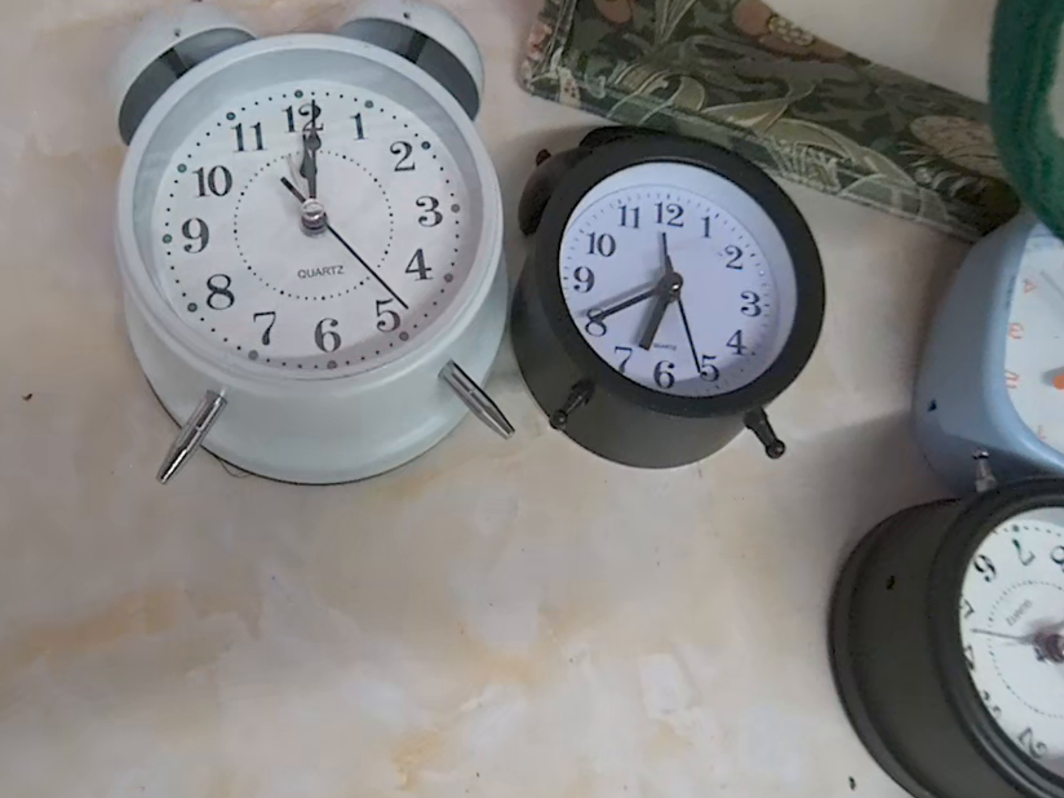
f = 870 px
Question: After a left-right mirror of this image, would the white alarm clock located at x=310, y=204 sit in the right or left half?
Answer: right

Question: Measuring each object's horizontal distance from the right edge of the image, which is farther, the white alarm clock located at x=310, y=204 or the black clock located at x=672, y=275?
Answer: the white alarm clock

